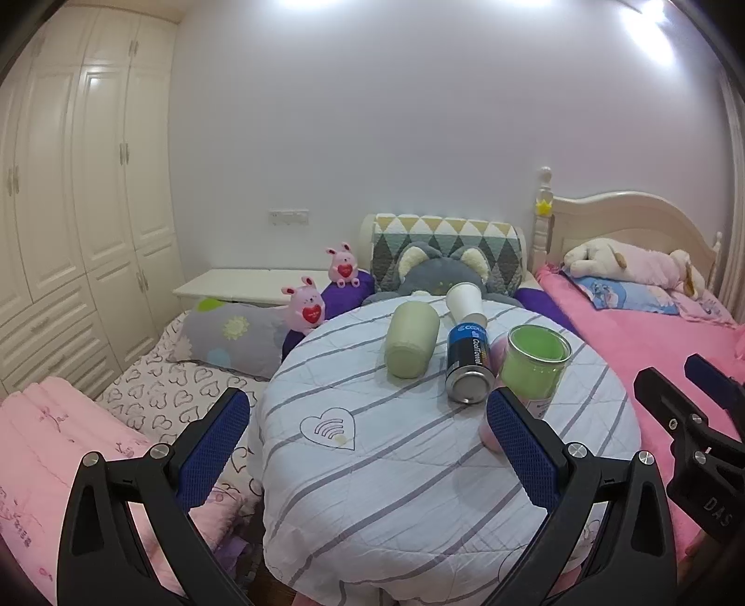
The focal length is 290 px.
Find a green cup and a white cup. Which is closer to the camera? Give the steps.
Green cup: pixel (411, 345), depth ~ 36.7 cm
White cup: pixel (466, 302), depth ~ 48.6 cm
Compare the depths: 36.7 < 48.6
Answer: green cup
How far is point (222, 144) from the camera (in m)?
1.331
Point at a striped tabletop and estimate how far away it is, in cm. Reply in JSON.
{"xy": [419, 471], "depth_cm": 25.0}
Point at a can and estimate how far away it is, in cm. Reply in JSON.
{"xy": [468, 365], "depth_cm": 32.1}
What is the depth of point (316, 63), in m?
1.040
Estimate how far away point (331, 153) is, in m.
1.255
